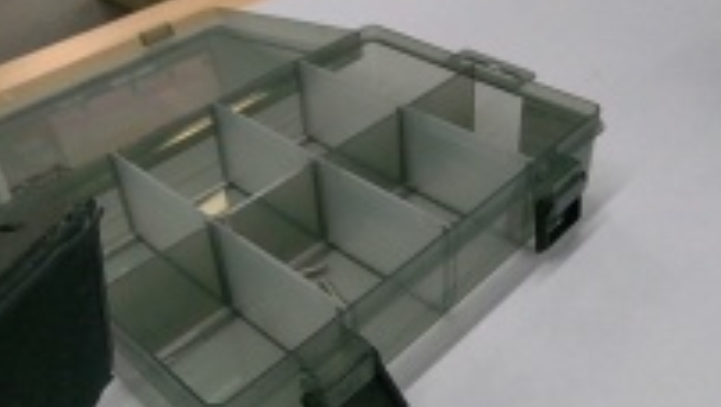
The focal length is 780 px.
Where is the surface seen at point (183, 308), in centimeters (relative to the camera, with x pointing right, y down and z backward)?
(-6.0, 3.6, -26.6)

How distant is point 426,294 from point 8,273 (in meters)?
0.192

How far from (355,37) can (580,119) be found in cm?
11.9

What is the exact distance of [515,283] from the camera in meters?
0.287

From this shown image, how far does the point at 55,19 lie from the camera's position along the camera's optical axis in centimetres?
194.6

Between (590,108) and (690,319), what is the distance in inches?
3.53

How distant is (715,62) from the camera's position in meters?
0.413

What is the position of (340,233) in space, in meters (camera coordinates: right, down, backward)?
(-0.007, 0.011, -0.299)

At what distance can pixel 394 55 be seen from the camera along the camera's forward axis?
370mm

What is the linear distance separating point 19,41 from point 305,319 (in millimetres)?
1864

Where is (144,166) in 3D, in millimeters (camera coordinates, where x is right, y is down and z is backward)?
(-85, -15, -309)

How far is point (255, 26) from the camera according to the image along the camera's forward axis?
0.442 meters

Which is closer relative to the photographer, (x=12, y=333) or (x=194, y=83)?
(x=12, y=333)

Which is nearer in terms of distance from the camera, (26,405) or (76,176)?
(26,405)

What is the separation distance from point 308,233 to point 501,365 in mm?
91

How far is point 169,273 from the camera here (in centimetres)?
25.4

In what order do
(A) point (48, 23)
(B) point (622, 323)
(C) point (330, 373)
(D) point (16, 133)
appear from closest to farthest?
1. (C) point (330, 373)
2. (B) point (622, 323)
3. (D) point (16, 133)
4. (A) point (48, 23)

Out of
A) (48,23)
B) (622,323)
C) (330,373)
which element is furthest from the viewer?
(48,23)

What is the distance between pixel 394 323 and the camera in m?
0.246

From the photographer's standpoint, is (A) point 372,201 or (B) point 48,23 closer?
(A) point 372,201

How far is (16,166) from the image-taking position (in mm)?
357

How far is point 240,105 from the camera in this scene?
335 mm

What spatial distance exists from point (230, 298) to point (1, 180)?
14.0 centimetres
